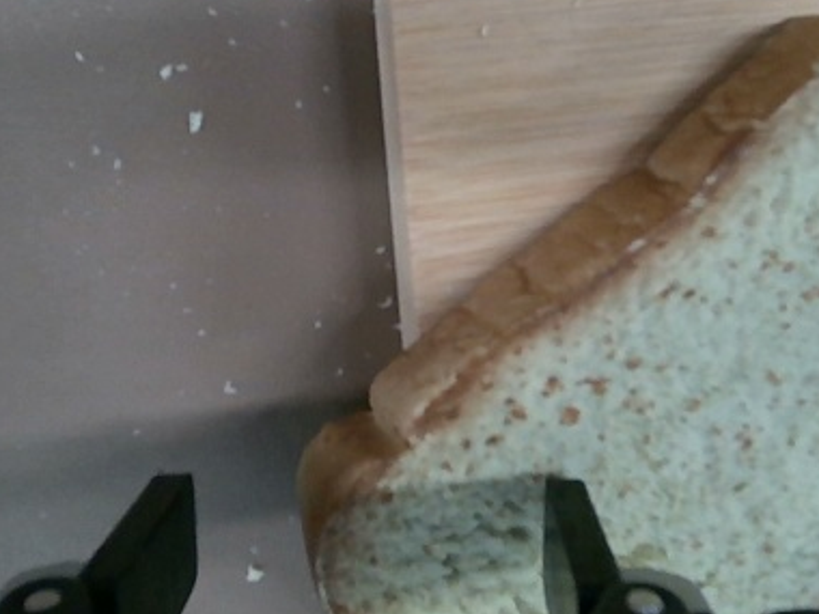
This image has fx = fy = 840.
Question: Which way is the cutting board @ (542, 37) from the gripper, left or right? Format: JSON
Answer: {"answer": "right"}

